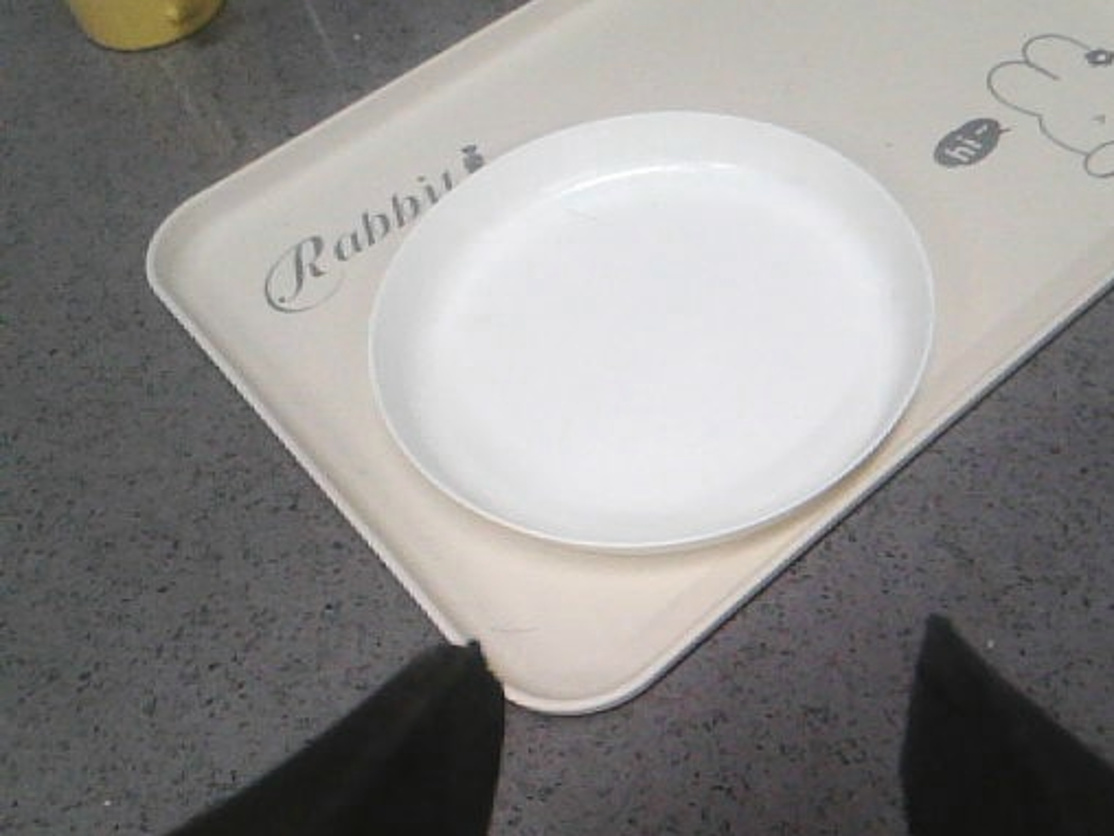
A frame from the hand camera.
how wide the round white plate is? Approximately 18.2 cm
